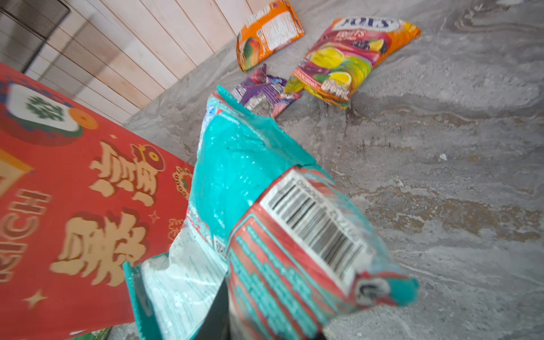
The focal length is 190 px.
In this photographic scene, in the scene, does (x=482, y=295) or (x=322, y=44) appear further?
(x=322, y=44)

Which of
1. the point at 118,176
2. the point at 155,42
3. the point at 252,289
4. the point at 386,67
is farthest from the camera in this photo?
the point at 155,42

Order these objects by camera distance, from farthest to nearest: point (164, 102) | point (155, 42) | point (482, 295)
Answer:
point (164, 102) > point (155, 42) > point (482, 295)

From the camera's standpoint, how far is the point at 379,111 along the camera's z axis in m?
0.243

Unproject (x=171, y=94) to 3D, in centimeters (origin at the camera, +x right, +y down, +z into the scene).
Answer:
(-27.2, -21.4, 59.6)

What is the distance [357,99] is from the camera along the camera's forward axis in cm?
26.6

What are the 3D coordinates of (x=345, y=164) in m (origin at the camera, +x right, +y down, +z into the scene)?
(0.110, -0.003, 0.241)

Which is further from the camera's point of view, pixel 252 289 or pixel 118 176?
pixel 118 176

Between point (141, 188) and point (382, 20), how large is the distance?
1.200 feet

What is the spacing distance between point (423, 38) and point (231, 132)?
0.313 metres

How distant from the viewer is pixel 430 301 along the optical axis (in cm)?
16.2

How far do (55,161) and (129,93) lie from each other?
57.9 cm

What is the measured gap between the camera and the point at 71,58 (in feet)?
1.746

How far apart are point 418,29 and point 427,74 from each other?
5.9 centimetres

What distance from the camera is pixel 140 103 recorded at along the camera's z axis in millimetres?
668

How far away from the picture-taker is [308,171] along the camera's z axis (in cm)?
7.4

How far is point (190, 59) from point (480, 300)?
681 mm

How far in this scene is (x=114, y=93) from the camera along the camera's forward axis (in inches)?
24.77

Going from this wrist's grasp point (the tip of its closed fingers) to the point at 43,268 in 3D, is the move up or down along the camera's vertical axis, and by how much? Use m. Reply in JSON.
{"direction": "down", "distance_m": 0.019}

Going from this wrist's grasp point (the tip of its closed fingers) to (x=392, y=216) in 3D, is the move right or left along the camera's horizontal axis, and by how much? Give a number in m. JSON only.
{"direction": "right", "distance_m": 0.140}

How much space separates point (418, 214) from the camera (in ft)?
0.612

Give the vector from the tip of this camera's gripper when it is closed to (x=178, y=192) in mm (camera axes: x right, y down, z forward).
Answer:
(-106, -18, 160)

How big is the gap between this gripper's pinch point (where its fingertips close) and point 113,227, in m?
0.160

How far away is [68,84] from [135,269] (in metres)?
0.764

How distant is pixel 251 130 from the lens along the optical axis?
0.090 meters

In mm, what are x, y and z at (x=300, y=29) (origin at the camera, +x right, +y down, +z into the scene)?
(83, -254, 373)

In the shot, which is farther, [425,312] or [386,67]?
[386,67]
